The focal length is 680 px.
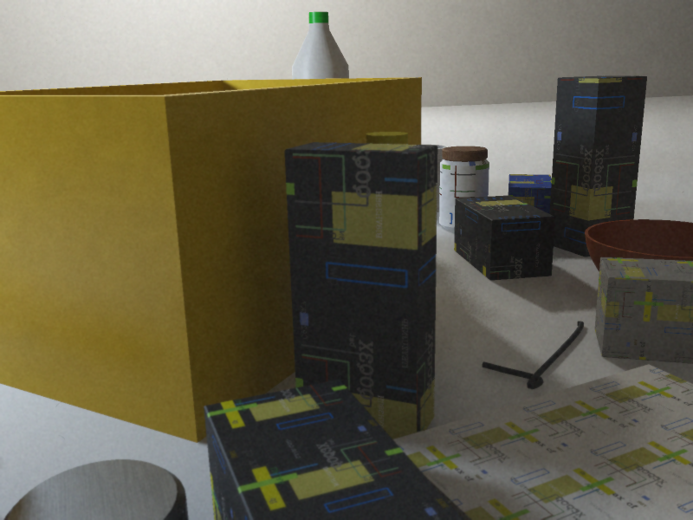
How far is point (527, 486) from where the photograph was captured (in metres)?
0.350

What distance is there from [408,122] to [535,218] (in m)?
0.182

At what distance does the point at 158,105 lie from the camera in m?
0.387

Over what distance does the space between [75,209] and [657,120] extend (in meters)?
2.588

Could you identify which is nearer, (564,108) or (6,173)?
(6,173)

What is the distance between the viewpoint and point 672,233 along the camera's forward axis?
74.7 centimetres

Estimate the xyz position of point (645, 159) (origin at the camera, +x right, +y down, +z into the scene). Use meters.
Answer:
(0.716, -0.241, 1.630)

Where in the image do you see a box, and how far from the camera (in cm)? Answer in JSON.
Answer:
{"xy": [504, 237], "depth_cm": 74.5}

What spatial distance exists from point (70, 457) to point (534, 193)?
2.200 feet

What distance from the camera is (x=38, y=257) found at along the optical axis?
1.552 ft

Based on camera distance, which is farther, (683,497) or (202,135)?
(202,135)

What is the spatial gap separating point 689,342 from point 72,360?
0.468 metres

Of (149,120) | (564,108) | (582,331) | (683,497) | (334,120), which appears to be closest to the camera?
(683,497)

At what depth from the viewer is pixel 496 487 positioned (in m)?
0.349

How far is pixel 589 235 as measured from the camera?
718 millimetres

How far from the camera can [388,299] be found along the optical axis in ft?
1.356

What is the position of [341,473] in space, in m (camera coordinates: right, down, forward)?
(-0.002, 0.090, 0.288)

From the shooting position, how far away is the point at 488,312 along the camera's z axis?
26.05 inches
